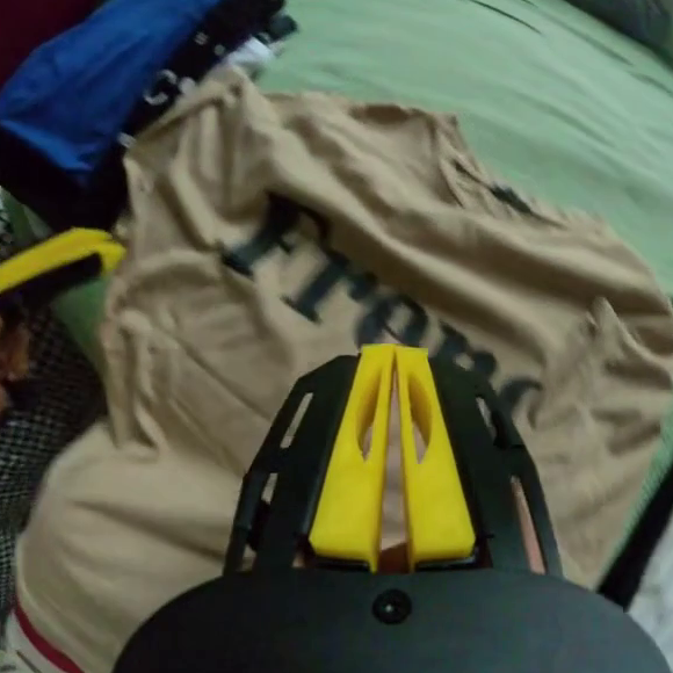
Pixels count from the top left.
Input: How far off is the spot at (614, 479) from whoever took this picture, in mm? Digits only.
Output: 208
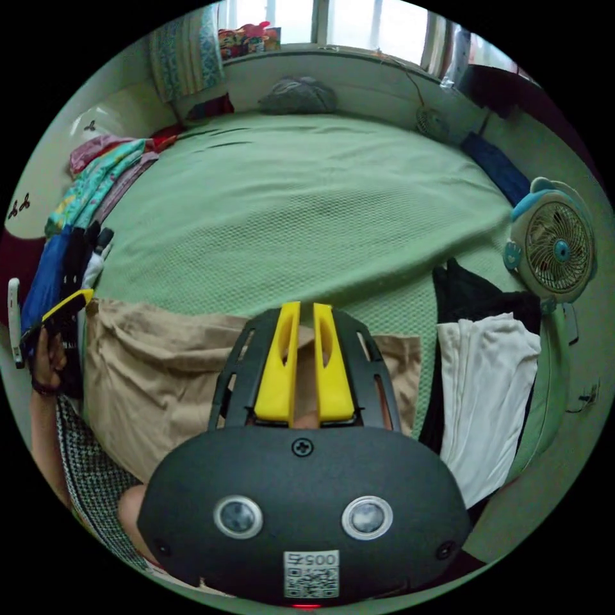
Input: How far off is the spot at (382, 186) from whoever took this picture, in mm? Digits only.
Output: 321
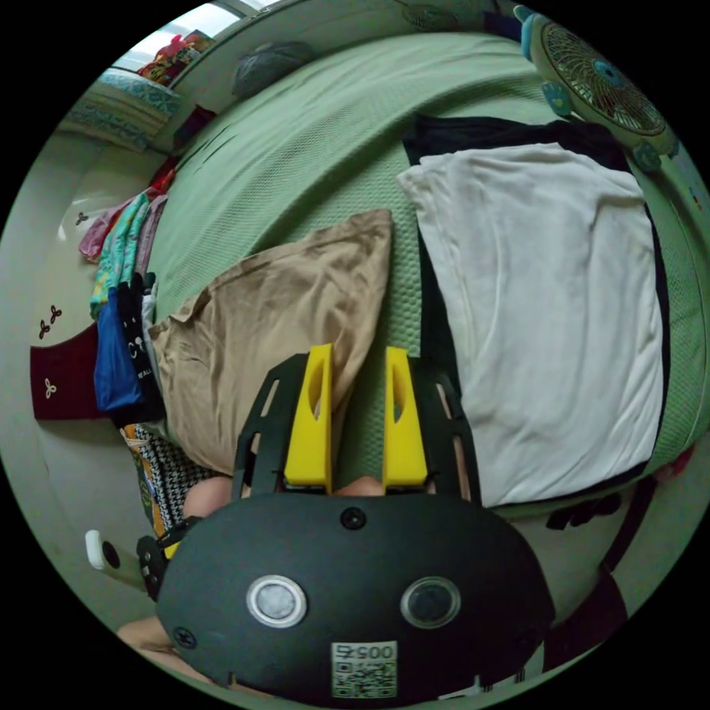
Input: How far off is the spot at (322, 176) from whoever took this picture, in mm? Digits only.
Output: 211
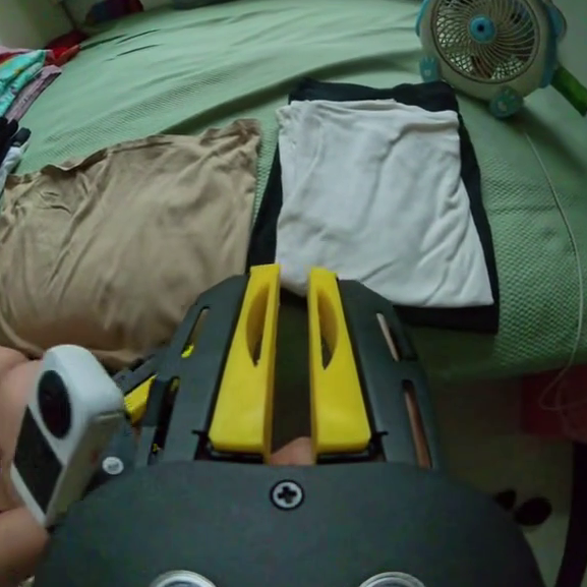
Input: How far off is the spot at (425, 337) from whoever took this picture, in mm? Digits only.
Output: 308
